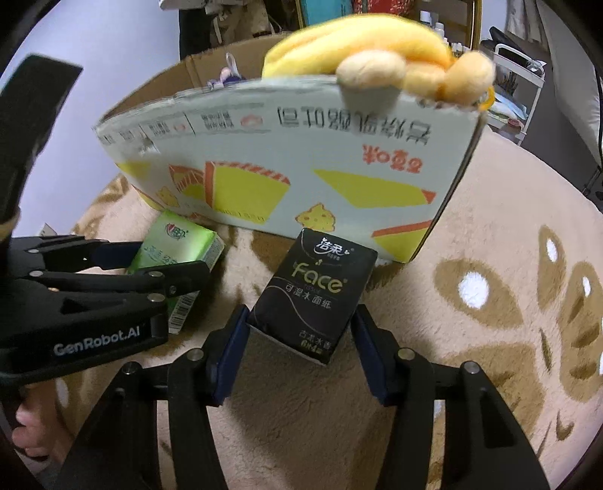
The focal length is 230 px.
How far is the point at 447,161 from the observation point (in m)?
0.068

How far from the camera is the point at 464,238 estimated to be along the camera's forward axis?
14.5 centimetres

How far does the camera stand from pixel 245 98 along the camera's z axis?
0.068 metres

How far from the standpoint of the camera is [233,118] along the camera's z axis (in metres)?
0.078

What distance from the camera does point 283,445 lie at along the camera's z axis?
0.316 feet

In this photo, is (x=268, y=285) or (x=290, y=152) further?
(x=268, y=285)

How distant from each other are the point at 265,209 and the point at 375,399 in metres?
0.126

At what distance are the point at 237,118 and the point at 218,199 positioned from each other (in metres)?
0.069

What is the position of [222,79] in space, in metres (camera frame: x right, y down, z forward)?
(-0.072, -0.157, 0.163)

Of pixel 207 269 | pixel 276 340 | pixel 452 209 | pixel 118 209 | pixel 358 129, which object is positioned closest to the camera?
pixel 358 129

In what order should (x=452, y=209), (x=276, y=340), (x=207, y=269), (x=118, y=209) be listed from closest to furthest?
1. (x=276, y=340)
2. (x=207, y=269)
3. (x=452, y=209)
4. (x=118, y=209)

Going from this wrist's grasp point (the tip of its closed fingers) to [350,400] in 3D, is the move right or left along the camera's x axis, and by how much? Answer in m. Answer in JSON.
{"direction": "right", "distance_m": 0.026}

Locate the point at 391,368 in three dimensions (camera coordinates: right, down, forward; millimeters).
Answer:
(32, 41, 70)

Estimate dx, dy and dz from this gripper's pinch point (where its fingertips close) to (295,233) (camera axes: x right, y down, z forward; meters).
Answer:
(-0.004, -0.047, 0.018)

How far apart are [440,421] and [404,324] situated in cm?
6.8

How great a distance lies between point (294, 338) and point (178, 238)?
9.2 cm

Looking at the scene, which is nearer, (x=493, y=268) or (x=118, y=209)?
(x=493, y=268)

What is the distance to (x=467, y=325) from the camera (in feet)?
0.376

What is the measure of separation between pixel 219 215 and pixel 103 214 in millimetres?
239

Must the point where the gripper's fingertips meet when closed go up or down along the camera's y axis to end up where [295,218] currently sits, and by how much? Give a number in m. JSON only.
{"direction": "up", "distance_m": 0.055}

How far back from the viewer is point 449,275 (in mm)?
134

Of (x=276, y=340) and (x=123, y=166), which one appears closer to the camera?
(x=276, y=340)

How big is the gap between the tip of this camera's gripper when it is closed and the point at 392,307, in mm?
54

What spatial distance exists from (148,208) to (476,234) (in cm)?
30.7

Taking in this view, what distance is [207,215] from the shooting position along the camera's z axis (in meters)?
0.162

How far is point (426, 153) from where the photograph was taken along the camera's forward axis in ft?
0.225

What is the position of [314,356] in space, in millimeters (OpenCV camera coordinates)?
(6, 44, 90)
